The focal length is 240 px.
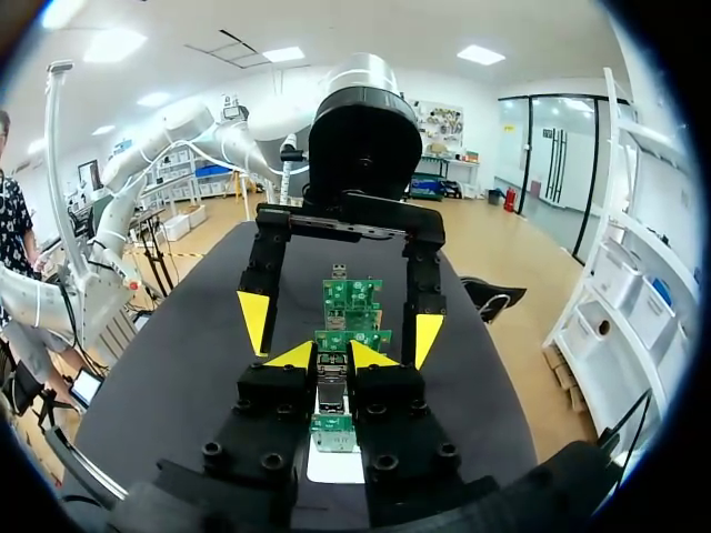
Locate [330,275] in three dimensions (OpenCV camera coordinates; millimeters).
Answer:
(-22, 38, 525)

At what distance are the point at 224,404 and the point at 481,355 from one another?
15.48 inches

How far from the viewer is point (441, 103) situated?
3251mm

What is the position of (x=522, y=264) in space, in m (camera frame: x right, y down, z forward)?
(1.874, 0.059, 1.882)

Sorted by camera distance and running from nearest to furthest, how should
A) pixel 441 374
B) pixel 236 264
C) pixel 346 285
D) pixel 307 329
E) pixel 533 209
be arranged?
pixel 346 285 < pixel 441 374 < pixel 307 329 < pixel 236 264 < pixel 533 209

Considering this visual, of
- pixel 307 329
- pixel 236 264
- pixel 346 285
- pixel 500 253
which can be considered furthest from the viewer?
pixel 500 253

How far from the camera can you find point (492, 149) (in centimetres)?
359.7

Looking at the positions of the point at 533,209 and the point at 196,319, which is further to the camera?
the point at 533,209

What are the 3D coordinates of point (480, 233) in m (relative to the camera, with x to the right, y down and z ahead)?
(1.721, -0.312, 2.512)

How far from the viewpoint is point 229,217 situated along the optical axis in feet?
10.472

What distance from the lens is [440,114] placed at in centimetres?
336.5

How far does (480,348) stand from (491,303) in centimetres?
59.7

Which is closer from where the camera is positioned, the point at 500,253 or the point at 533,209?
the point at 500,253

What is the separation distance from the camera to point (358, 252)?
0.613 m

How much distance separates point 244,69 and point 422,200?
418.7cm

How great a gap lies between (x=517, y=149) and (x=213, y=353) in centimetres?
499.2

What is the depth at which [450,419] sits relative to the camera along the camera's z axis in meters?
0.225

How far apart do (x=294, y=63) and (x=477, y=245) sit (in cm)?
420.6

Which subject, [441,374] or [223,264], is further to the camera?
[223,264]

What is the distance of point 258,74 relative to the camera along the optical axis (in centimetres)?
320.9

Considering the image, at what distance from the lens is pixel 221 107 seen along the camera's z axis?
352.7 centimetres

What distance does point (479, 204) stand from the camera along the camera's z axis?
3569 mm

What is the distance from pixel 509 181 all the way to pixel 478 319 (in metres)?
4.665
